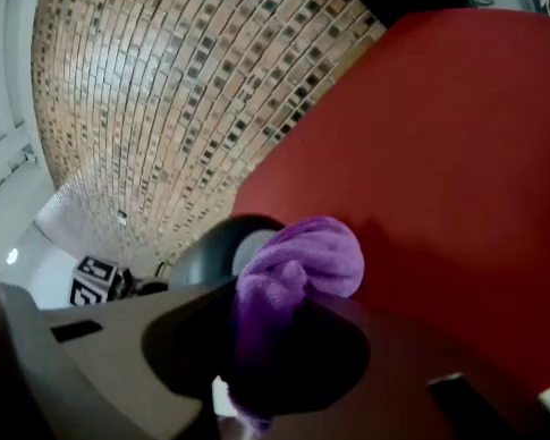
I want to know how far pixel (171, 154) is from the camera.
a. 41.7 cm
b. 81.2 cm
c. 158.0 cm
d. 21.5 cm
b
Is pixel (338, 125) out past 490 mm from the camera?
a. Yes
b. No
b
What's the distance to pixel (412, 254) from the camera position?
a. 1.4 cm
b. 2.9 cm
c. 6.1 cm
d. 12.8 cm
d
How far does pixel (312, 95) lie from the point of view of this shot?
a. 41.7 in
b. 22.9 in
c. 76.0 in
b
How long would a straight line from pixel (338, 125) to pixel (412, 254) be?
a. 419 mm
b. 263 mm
b
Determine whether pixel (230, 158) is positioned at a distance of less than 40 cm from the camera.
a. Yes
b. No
b
